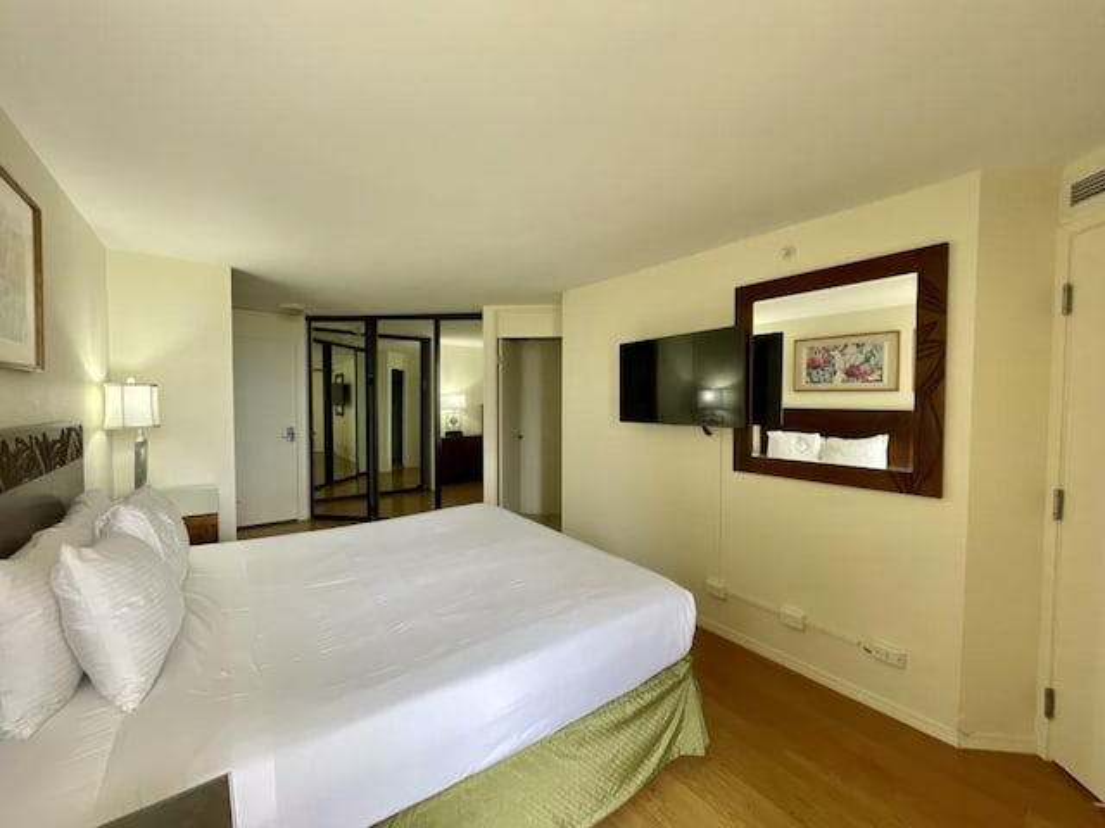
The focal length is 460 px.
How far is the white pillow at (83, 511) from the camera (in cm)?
177.3
